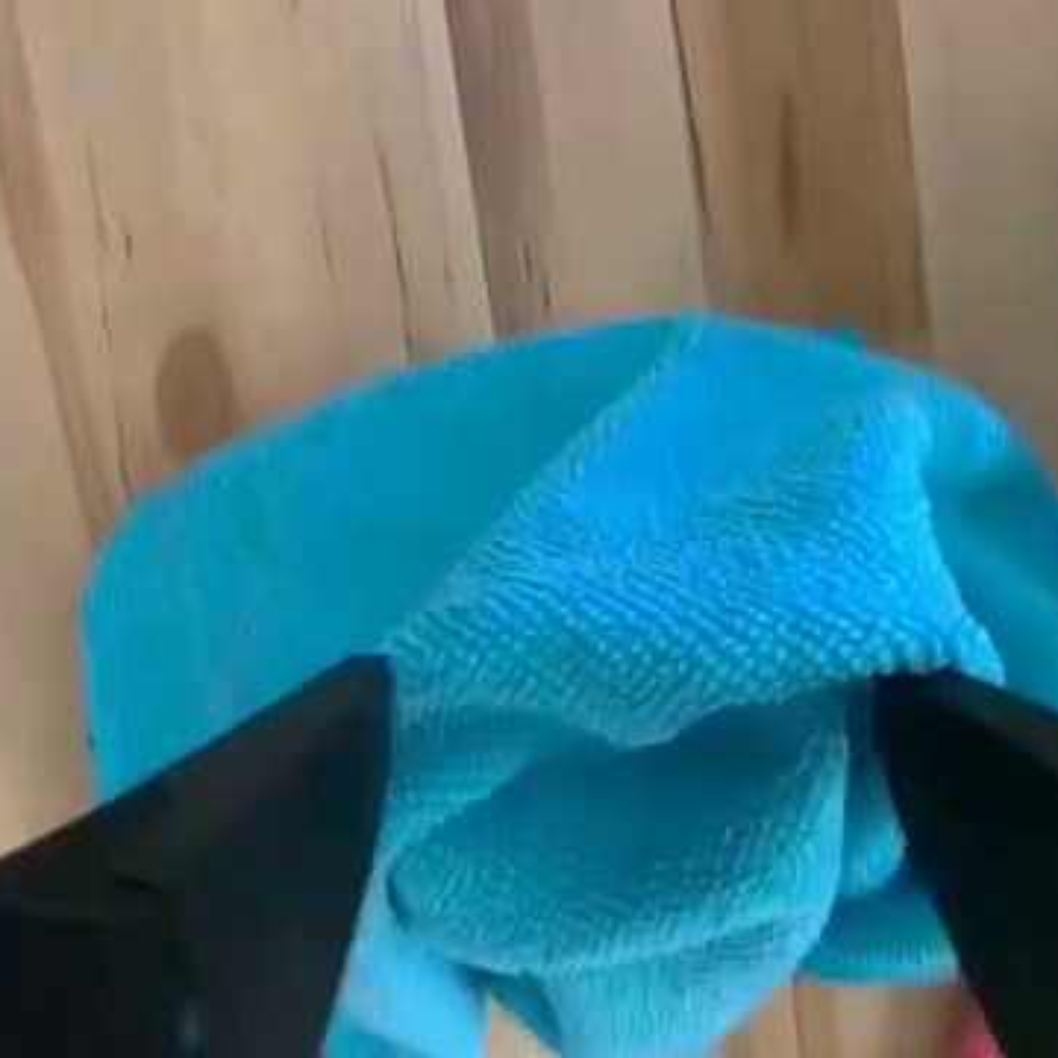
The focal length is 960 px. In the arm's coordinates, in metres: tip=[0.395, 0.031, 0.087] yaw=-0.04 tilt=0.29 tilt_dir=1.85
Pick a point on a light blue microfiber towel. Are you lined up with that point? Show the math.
Light blue microfiber towel: pixel (627, 662)
Going straight down, the gripper lands at: (647, 692)
Offset right in the image ≈ -0.002 m
Offset up in the image ≈ 0.006 m
Image right, in the arm's axes = (cos(yaw), sin(yaw)) = (cos(-0.04), sin(-0.04)) = (0.999, -0.040)
Image up, in the arm's axes = (-sin(yaw), cos(yaw)) = (0.040, 0.999)
Move = offset right × image right + offset up × image up = -0.002 × (0.999, -0.040) + 0.006 × (0.040, 0.999) = (-0.002, 0.006) m
New position = tip + move = (0.395, 0.031) + (-0.002, 0.006) = (0.393, 0.037) m
Length of the move = √((-0.002)² + 0.006²) = 0.006 m
Lined up (within 0.02 m)? 0.006 < 0.02, so yes
